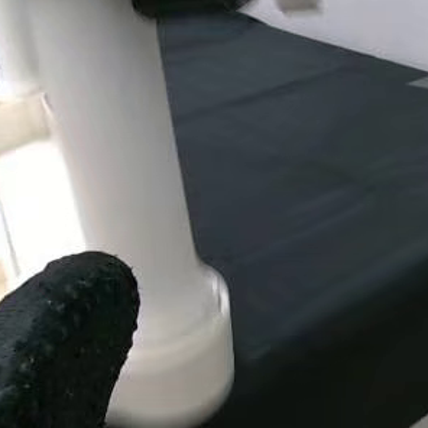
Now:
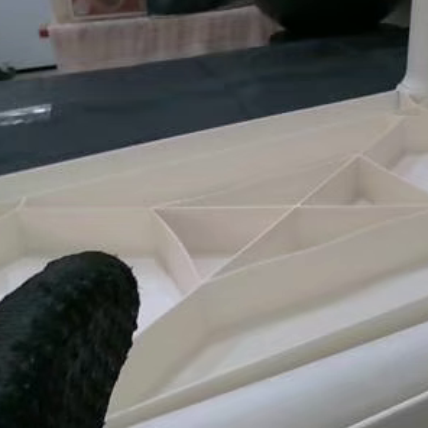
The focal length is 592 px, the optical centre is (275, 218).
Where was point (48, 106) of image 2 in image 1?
out of view
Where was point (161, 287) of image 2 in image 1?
out of view
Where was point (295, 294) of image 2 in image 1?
out of view
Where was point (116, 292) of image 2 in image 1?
on the gripper
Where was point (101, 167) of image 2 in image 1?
out of view
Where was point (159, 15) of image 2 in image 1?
out of view
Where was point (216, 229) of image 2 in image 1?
out of view
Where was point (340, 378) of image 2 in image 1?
out of view
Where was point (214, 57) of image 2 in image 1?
out of view
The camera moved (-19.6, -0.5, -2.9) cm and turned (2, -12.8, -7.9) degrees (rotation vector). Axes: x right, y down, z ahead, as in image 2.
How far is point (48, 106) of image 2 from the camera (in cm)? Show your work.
Match in image 1: out of view, so can't triangulate
Depth by eye: about 70.6 cm
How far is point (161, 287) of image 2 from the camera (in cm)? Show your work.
Match in image 1: out of view, so can't triangulate
Depth by eye: about 34.3 cm
